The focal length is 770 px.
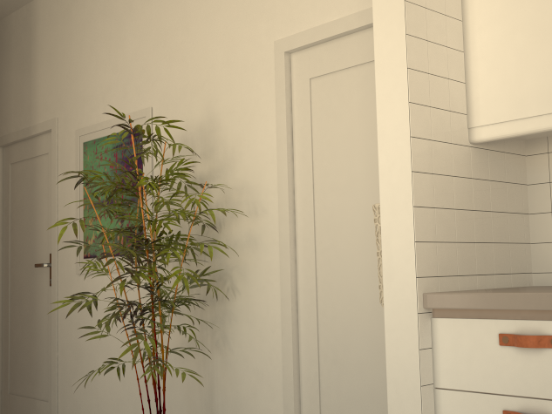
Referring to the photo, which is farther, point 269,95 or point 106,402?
point 106,402

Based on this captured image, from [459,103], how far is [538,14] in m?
0.33

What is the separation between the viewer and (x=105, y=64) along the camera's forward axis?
457cm

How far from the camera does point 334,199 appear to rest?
320 centimetres

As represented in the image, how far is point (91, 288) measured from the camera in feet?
15.0

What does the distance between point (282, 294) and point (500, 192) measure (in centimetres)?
125

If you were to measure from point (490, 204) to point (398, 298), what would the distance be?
474 millimetres

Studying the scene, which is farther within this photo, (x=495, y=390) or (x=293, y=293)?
(x=293, y=293)

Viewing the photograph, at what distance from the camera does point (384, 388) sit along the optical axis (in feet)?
9.74

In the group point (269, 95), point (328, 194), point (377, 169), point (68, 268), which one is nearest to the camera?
point (377, 169)

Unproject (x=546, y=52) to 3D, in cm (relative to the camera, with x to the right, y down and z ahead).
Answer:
(75, -43, 211)

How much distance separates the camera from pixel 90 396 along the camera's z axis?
4.54 metres

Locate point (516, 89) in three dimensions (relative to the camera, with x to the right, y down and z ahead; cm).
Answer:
(69, -34, 218)

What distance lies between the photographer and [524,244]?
246 cm

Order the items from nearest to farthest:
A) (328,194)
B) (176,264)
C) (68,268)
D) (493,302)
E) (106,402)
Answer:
(493,302) < (328,194) < (176,264) < (106,402) < (68,268)

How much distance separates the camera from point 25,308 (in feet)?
17.4

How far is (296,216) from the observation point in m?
3.36

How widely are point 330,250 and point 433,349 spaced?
3.82 ft

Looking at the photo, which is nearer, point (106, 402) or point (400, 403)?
point (400, 403)

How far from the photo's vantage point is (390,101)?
7.10ft

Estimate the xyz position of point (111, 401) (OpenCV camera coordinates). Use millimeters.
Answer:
(-920, 1087, 4372)

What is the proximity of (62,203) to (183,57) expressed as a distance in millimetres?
1453

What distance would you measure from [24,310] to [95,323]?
3.32 ft
